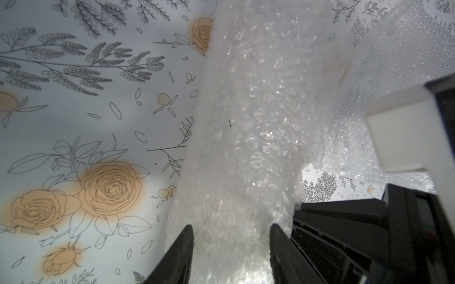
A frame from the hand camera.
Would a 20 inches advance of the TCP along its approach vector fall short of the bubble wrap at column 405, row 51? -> no
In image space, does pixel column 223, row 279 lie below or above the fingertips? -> below
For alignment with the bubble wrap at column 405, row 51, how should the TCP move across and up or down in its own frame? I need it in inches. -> 13 right and 4 up
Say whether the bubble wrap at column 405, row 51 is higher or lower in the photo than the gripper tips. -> higher
